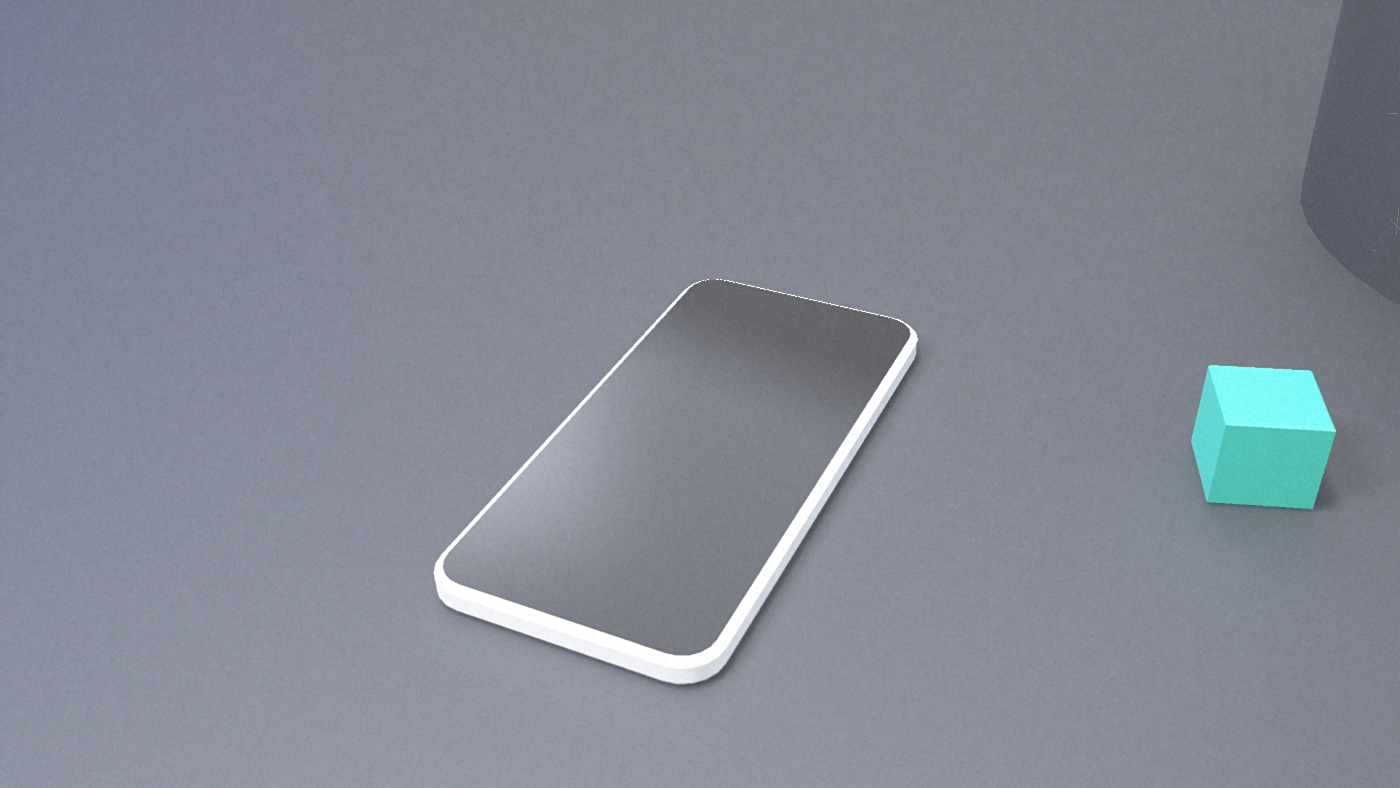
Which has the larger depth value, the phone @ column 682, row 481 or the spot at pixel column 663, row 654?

For the phone @ column 682, row 481 versus the spot at pixel column 663, row 654, the deeper object is the phone @ column 682, row 481.

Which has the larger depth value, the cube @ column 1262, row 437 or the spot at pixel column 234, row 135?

For the cube @ column 1262, row 437 versus the spot at pixel column 234, row 135, the deeper object is the spot at pixel column 234, row 135.

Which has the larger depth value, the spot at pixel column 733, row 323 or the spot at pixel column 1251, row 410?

For the spot at pixel column 733, row 323 versus the spot at pixel column 1251, row 410, the deeper object is the spot at pixel column 733, row 323.

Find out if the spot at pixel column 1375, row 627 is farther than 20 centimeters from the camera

yes

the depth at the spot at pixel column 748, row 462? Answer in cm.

Looking through the camera, the spot at pixel column 748, row 462 is about 38 centimeters away.

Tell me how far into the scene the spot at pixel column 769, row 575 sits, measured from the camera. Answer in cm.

The scene depth at the spot at pixel column 769, row 575 is 34 centimeters.

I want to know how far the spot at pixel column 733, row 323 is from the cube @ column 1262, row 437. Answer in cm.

The distance separating the spot at pixel column 733, row 323 and the cube @ column 1262, row 437 is roughly 15 centimeters.

